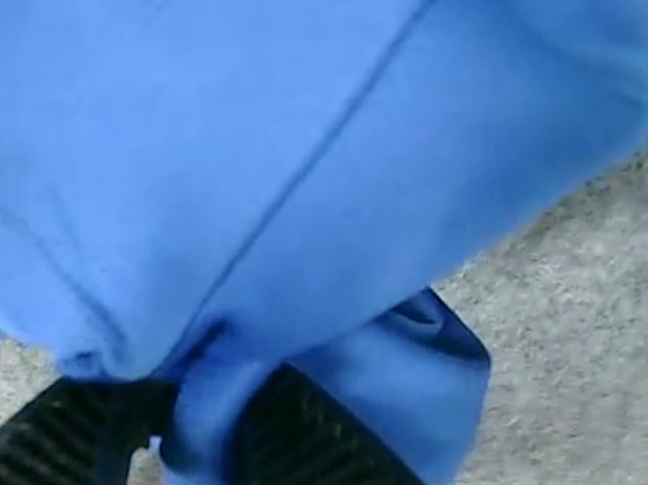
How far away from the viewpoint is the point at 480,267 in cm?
19.5

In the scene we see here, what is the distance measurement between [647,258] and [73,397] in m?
0.142

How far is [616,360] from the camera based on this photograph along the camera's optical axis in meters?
0.214

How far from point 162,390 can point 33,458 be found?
25 millimetres

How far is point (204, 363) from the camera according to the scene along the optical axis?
114mm

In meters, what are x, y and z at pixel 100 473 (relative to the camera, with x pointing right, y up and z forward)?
(-0.029, -0.030, 0.098)

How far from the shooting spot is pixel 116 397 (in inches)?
4.44

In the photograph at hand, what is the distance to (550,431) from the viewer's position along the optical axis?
0.229 metres

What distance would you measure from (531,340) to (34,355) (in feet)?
0.448

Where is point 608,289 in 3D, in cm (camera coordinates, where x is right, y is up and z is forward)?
(6.9, -1.2, 20.0)

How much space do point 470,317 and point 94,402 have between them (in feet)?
0.386

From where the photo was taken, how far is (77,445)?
101 mm

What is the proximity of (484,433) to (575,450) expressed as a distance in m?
0.028

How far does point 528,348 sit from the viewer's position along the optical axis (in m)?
0.210

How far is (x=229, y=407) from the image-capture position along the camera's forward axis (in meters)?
0.115

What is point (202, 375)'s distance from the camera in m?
0.114

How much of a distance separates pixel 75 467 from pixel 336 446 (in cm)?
3.5

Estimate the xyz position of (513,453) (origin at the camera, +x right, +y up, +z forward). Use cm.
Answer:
(5.5, -6.2, 23.4)
